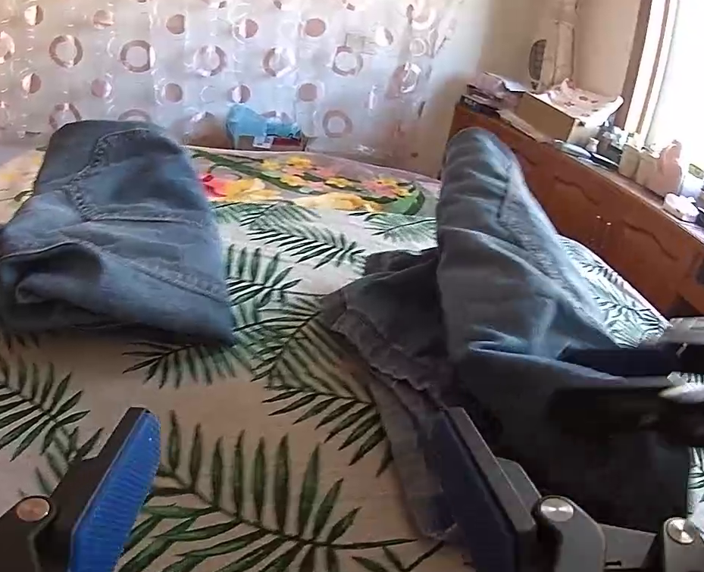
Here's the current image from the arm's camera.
How far is the leaf-print bed at (231,519) to point (381,204), in m? Just the number. Not visible? Then just say null. -> 1.12
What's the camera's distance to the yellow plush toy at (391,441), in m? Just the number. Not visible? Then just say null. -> null
Where in the image do you see the cluttered wooden cabinet, and how far from the camera (in m)? Not visible? Then just say null. -> (610,216), 1.44 m
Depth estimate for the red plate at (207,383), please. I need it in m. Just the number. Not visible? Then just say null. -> null
